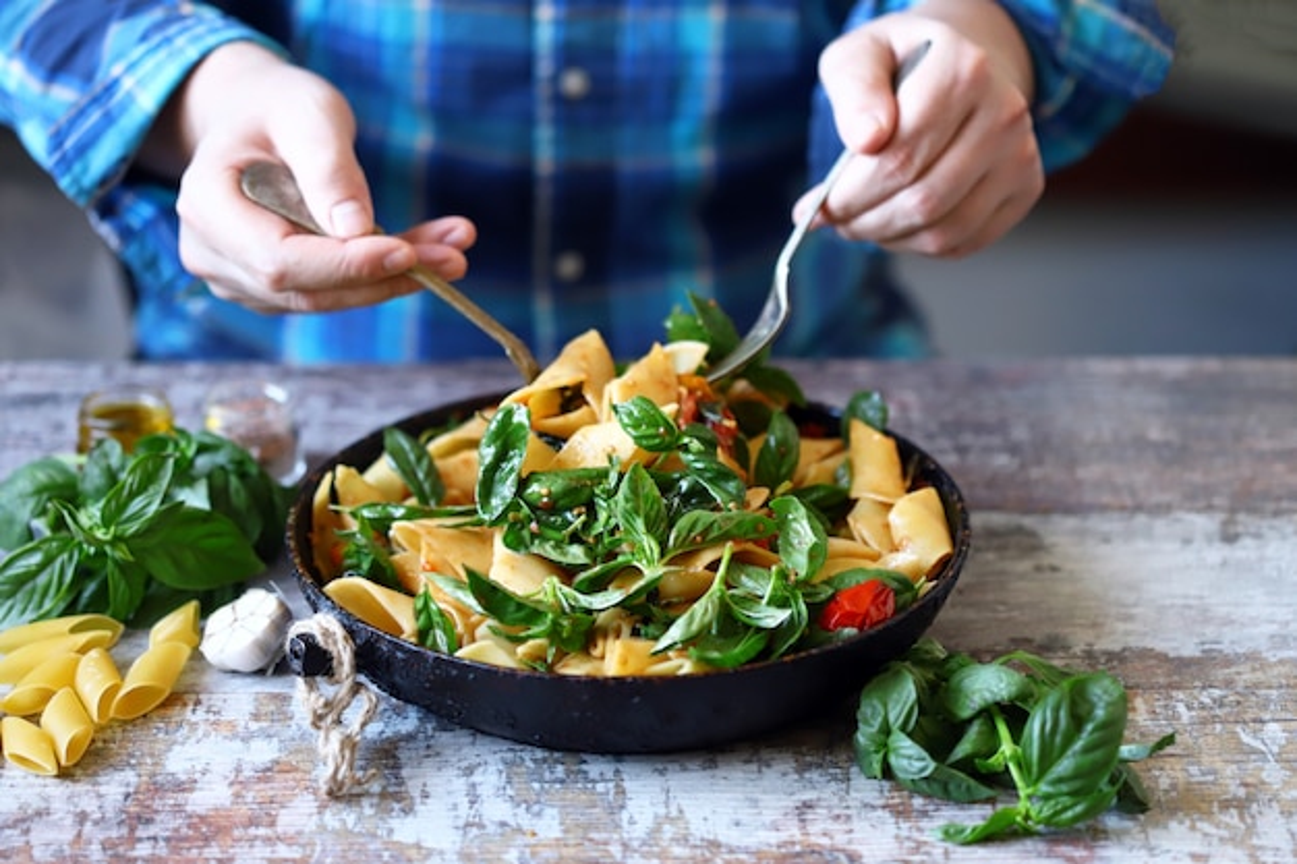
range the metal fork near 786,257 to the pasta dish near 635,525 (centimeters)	22.1
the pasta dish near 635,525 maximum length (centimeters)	25.8
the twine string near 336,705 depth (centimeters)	91.0
